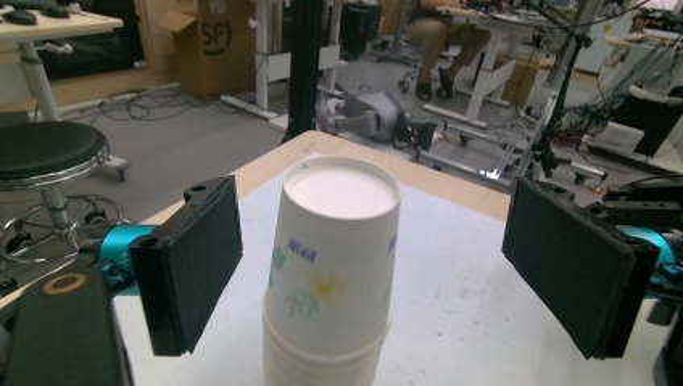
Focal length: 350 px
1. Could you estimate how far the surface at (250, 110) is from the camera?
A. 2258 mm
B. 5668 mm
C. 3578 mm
A.
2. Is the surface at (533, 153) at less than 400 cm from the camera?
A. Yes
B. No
A.
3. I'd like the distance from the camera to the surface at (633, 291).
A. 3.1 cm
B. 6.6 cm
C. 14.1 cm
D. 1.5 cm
B.
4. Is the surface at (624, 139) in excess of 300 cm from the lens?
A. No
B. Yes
A.
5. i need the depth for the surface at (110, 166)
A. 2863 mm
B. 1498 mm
B.
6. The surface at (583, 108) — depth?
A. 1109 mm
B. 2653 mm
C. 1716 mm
B.
